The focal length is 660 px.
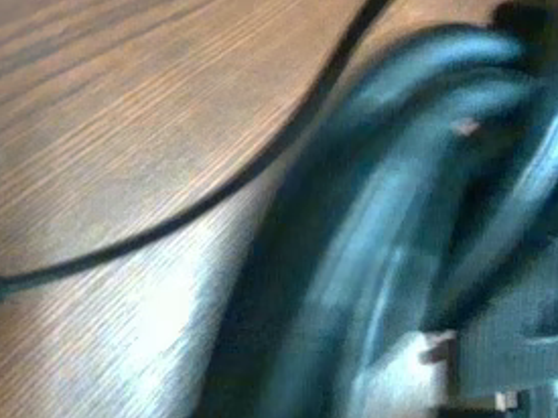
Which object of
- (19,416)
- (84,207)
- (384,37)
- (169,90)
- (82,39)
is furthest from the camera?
(384,37)

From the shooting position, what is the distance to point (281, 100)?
1.221ft

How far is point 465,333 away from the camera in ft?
0.346

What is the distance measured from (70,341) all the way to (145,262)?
49 millimetres

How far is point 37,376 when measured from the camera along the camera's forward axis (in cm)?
23.0

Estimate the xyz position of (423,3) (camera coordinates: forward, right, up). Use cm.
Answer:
(53.8, 11.5, 16.5)

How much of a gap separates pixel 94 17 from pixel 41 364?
15.7 centimetres

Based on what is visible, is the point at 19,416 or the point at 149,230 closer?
the point at 19,416

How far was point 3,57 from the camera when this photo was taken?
0.849 ft

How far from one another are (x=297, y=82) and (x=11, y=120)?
0.595 ft

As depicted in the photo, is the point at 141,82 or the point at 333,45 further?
the point at 333,45

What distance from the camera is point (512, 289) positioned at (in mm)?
104

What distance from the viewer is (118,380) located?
25.1cm

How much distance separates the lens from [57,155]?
10.33 inches

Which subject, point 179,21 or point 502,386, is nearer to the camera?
point 502,386

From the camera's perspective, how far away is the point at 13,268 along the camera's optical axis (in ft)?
0.771

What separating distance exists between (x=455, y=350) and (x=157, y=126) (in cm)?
22.3

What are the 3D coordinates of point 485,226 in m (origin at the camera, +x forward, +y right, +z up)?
(0.104, 0.032, -0.003)

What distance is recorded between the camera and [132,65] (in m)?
0.304

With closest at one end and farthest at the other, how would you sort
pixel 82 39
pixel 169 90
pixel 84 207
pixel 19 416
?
1. pixel 19 416
2. pixel 84 207
3. pixel 82 39
4. pixel 169 90

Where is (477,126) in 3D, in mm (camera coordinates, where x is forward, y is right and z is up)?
(103, 31, 13)

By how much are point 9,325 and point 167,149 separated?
11.1 centimetres

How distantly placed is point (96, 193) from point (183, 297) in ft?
0.190
